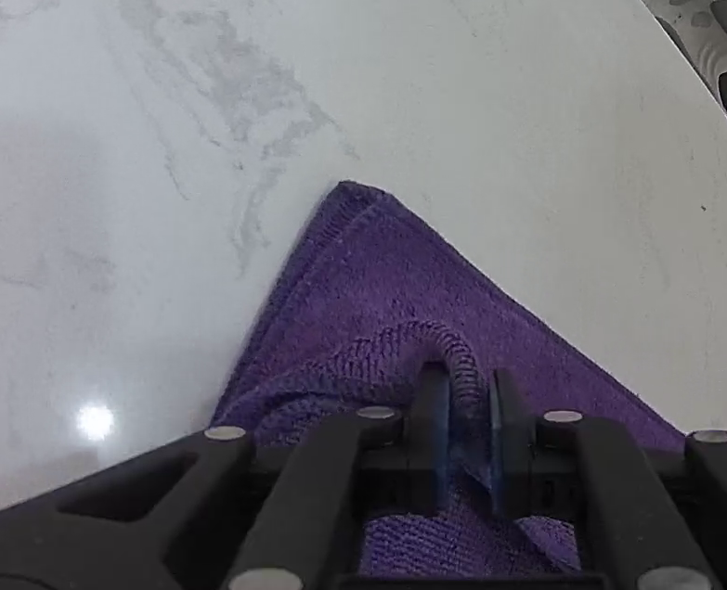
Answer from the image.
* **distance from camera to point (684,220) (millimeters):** 356
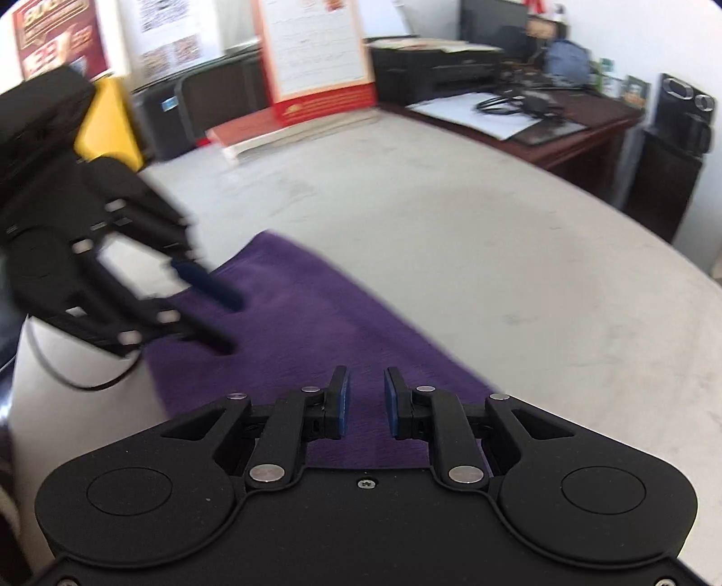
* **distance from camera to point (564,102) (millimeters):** 801
